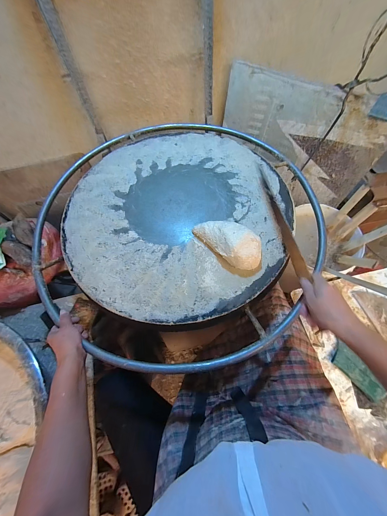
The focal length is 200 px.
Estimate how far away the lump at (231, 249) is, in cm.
47.7
